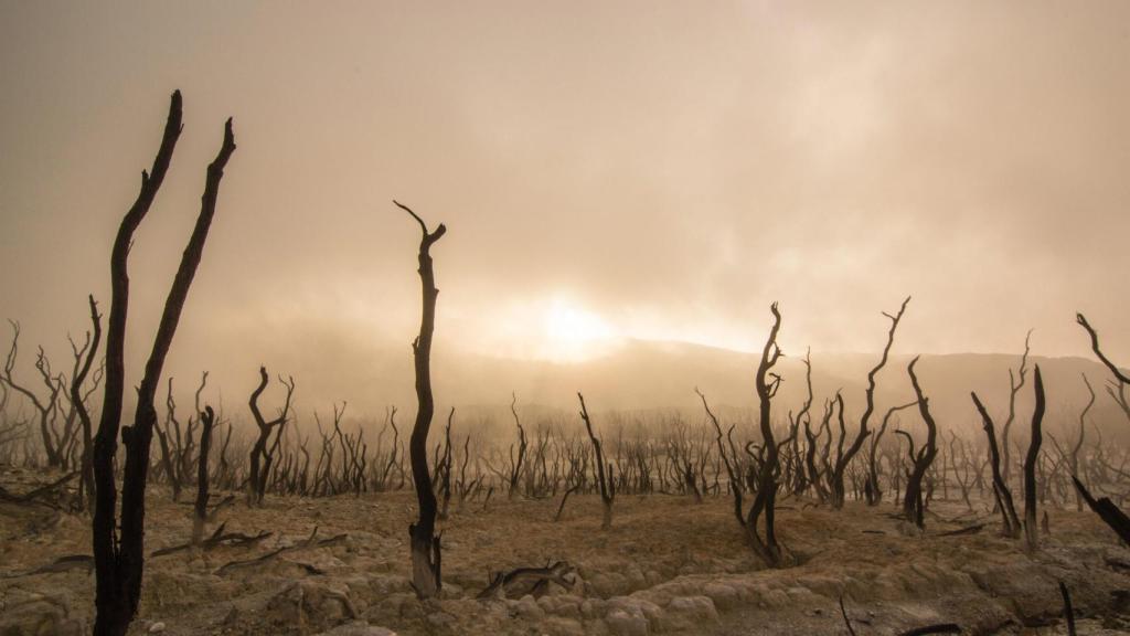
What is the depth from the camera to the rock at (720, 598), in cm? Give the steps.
Edge pixels: (705, 595), (739, 595)
Actual span across the view ≈ 32.2 cm
Span in pixels = 739 - 705 = 34 px
Focal length ≈ 510 px
Depth = focal length · actual span / span in pixels = 510 · 32.2 / 34 = 483.0 cm
